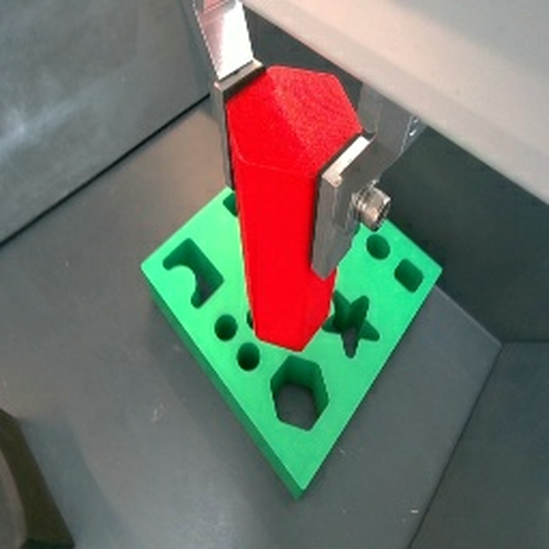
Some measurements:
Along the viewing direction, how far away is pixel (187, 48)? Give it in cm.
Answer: 52.9 centimeters
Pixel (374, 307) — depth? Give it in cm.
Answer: 33.7 centimeters
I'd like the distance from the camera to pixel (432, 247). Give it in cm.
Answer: 39.7 centimeters
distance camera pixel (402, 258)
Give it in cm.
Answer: 36.3 centimeters
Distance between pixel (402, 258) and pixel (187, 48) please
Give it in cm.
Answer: 41.1 centimeters
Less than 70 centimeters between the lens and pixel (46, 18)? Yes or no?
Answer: yes
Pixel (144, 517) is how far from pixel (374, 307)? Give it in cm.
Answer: 26.1 centimeters
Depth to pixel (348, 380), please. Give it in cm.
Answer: 30.4 centimeters
